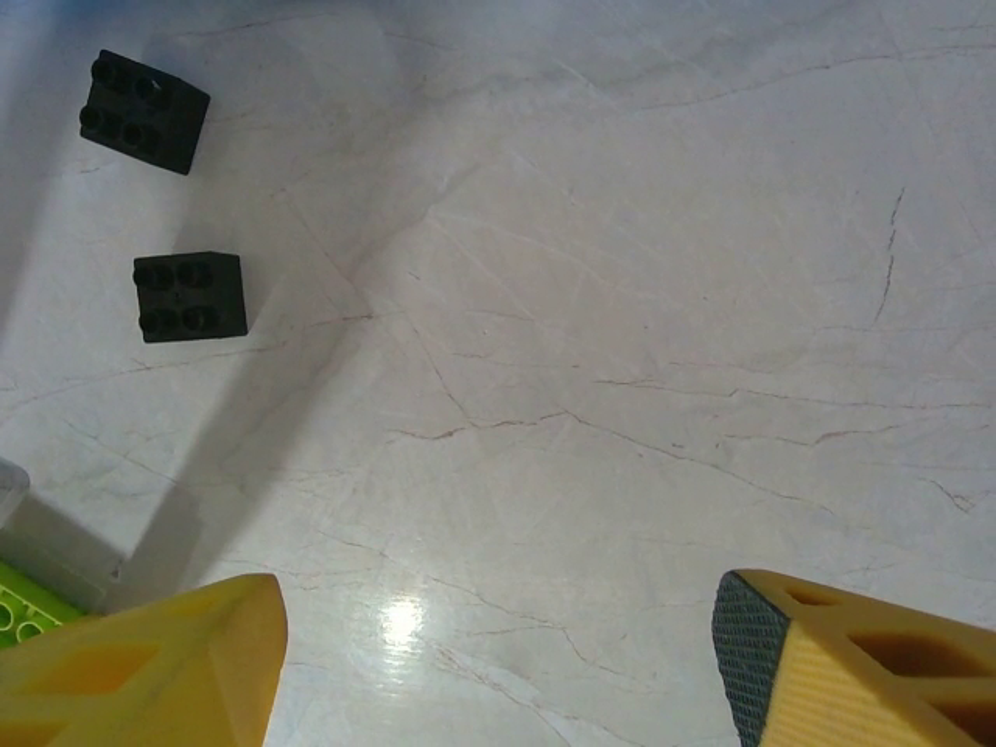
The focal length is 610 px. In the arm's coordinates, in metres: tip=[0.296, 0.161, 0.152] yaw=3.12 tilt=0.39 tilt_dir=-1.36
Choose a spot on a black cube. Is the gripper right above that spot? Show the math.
Black cube: at (140, 112)
Where the gripper would land: (534, 438)
Offset right in the image: about -0.136 m
Offset up in the image: about 0.119 m
Image right, in the arm's axes = (cos(yaw), sin(yaw)) = (cos(3.12), sin(3.12)) = (-1.000, 0.022)
Image up, in the arm's axes = (-sin(yaw), cos(yaw)) = (-0.022, -1.000)
Move = offset right * image right + offset up * image up = -0.136 * (-1.000, 0.022) + 0.119 * (-0.022, -1.000) = (0.133, -0.122) m
Goal = tip + move = (0.296, 0.161) + (0.133, -0.122) = (0.429, 0.039) m
Length of the move = sqrt(0.133^2 + (-0.122)^2) = 0.180 m
Lined up (within 0.02 m)? 0.180 >= 0.02, so no
